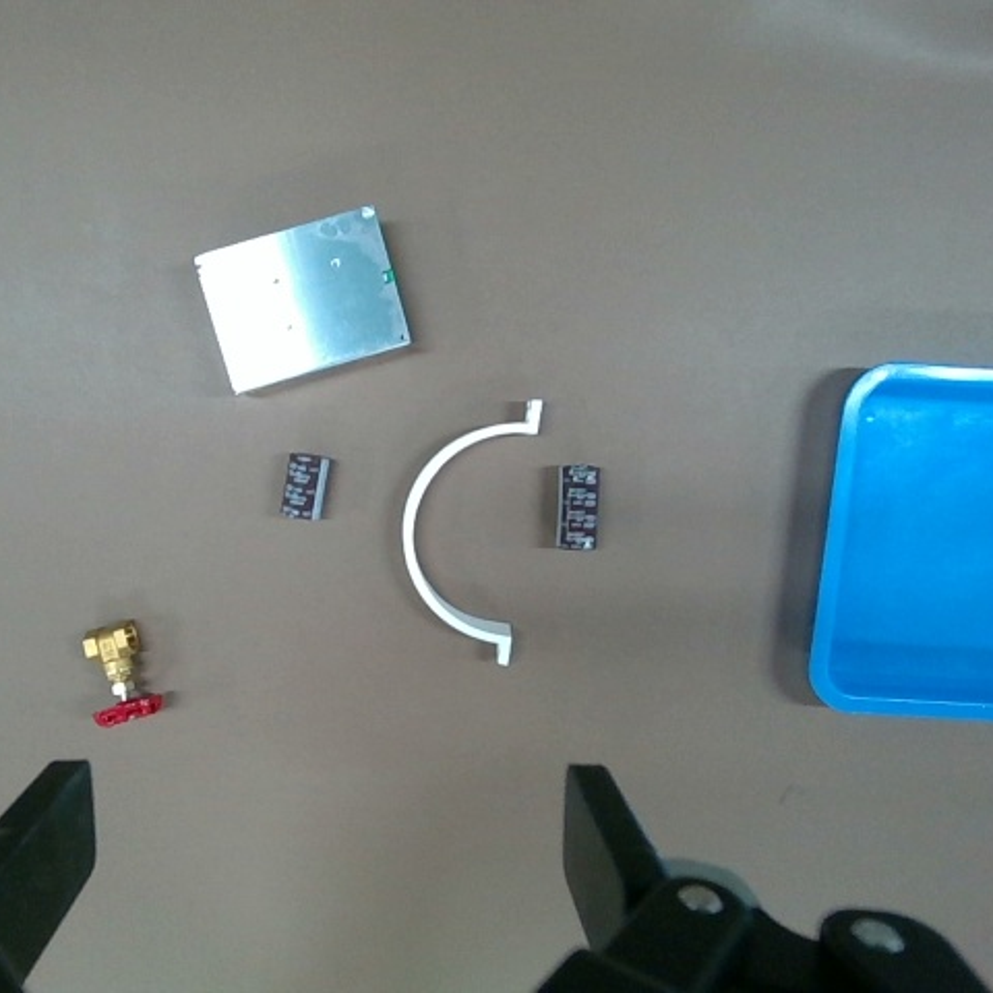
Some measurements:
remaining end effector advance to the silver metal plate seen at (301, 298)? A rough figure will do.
16 inches
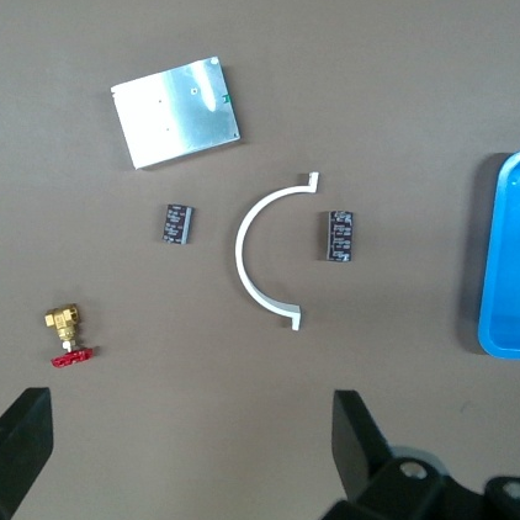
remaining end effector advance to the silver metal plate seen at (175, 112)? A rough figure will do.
16 inches
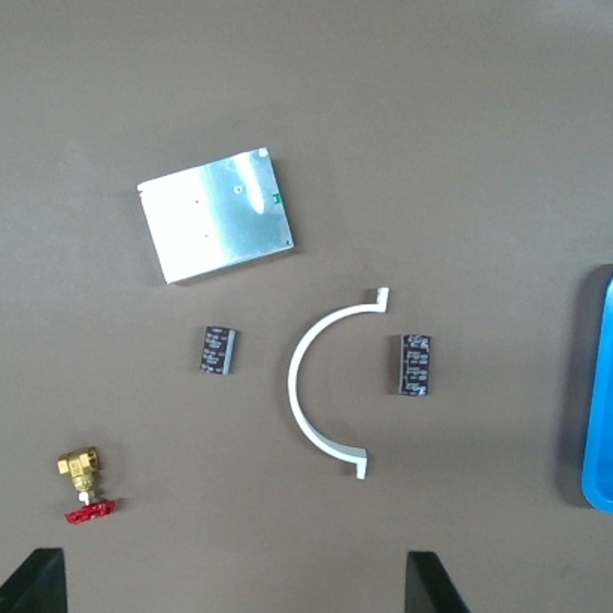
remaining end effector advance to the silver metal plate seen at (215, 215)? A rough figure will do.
16 inches
